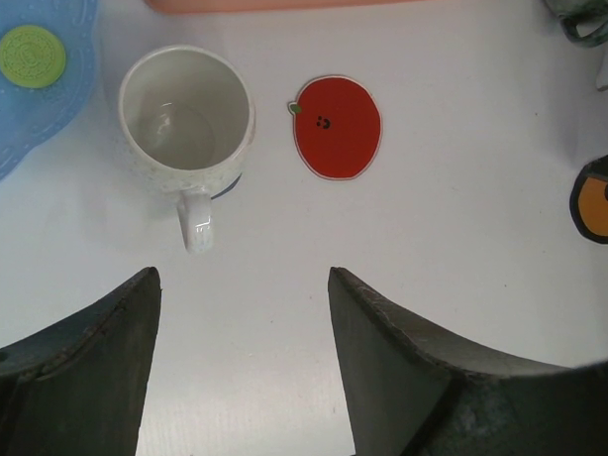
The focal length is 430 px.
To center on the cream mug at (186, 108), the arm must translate left.
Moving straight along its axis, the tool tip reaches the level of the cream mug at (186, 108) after 193mm.
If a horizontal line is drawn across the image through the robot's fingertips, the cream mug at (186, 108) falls above it.
